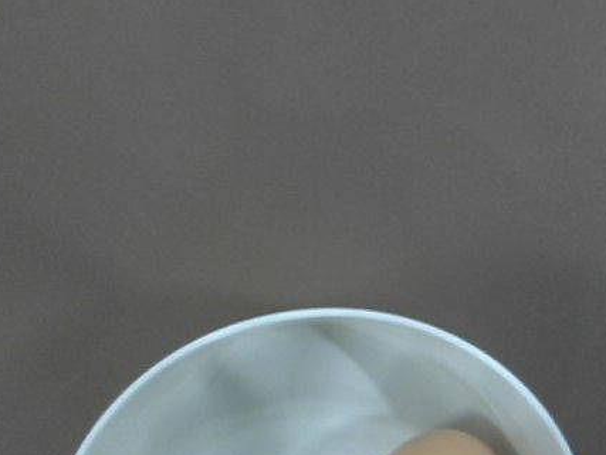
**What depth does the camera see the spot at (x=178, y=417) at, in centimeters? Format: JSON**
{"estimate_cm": 17.5}

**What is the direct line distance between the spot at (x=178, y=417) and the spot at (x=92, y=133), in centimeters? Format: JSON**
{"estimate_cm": 7.8}

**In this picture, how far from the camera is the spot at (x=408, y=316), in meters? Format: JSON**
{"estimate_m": 0.185}

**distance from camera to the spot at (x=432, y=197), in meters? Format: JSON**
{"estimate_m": 0.183}

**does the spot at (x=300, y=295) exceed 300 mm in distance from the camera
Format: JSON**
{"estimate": false}

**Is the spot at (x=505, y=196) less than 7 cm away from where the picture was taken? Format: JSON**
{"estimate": false}

